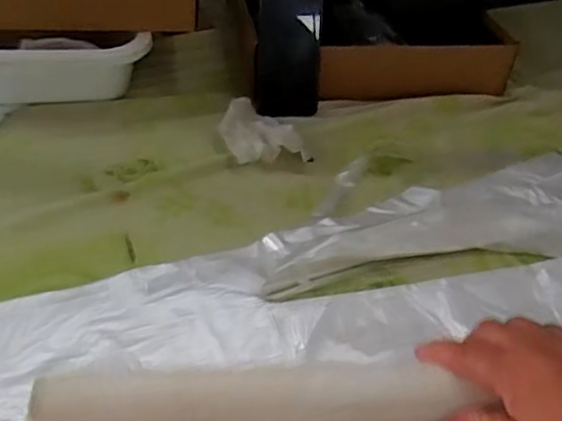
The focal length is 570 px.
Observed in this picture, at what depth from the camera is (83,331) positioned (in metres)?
0.444

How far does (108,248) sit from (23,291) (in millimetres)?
82

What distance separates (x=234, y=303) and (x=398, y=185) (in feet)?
0.822

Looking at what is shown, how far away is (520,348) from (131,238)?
1.149 feet

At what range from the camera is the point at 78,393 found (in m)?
0.383

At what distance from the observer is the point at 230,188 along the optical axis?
0.607 m

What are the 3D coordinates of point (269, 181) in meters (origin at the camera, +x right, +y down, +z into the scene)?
(-0.013, -0.032, 0.625)

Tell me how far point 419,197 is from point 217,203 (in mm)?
211

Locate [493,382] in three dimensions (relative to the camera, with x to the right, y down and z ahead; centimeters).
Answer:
(13.5, 10.9, 36.7)

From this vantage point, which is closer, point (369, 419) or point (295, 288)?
point (369, 419)

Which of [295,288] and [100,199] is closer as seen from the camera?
[295,288]

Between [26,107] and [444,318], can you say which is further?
[26,107]

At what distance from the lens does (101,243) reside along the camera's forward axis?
0.540m

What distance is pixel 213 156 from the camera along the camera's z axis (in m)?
0.651

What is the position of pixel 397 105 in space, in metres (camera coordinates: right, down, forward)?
(0.154, -0.139, 0.757)

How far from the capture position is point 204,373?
0.424 metres

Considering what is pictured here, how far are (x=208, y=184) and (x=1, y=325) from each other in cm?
24.5

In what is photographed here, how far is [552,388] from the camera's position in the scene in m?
0.344

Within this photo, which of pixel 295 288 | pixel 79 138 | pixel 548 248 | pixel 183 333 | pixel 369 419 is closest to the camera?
pixel 369 419

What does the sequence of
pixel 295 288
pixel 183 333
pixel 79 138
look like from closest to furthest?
1. pixel 183 333
2. pixel 295 288
3. pixel 79 138

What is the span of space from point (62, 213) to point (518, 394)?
0.429m

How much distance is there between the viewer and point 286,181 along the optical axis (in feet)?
2.064

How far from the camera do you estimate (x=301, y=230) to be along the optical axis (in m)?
0.541
